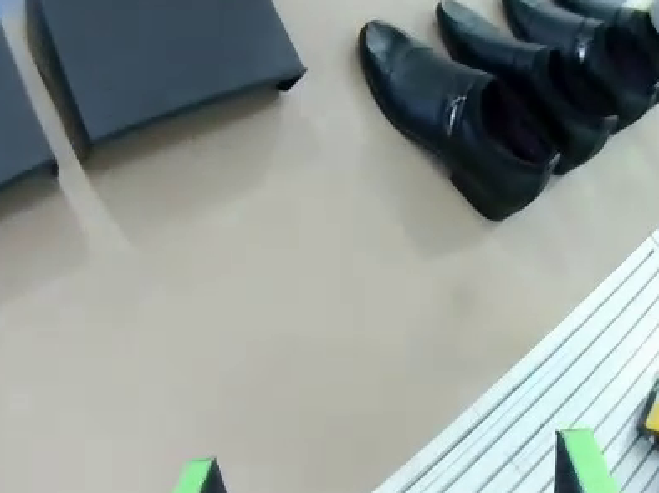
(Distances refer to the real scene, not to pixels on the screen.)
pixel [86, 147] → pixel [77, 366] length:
179 mm.
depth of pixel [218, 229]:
535 mm.
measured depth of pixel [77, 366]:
447 mm.
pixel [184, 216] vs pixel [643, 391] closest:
Pixel [184, 216].
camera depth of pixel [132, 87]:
486 mm.
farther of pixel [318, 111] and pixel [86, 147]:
Pixel [318, 111].
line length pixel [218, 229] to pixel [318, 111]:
177 mm.
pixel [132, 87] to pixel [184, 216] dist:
122 mm.
